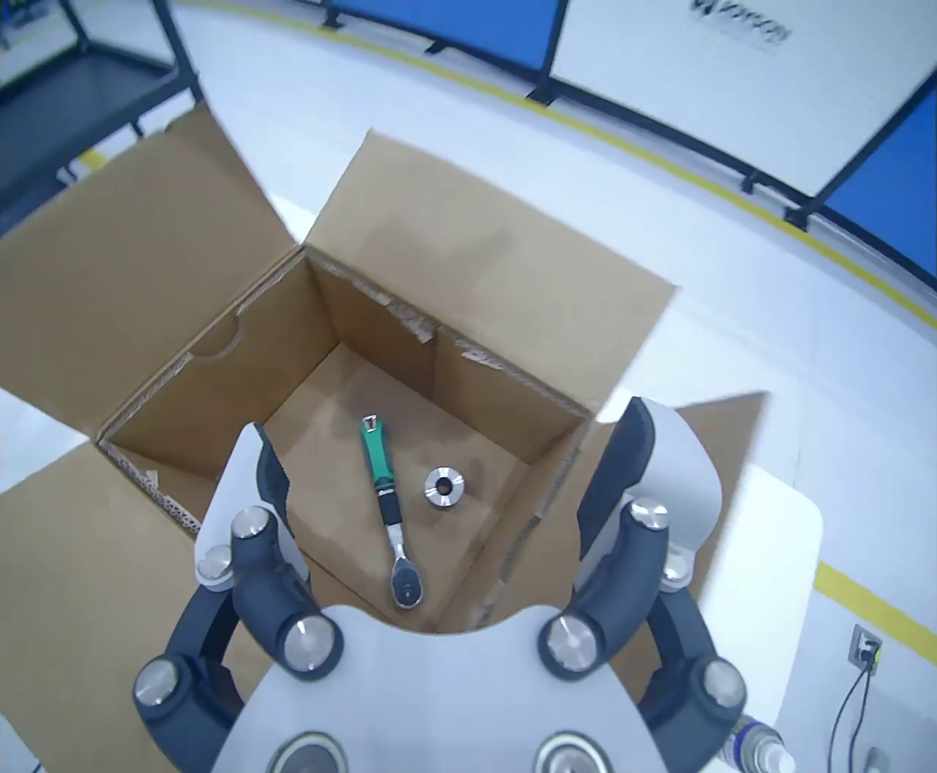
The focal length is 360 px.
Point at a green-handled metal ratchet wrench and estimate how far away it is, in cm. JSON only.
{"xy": [405, 578], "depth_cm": 34.3}
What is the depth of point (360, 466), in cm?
40.4
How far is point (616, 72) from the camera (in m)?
1.610
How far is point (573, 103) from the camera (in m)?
1.870
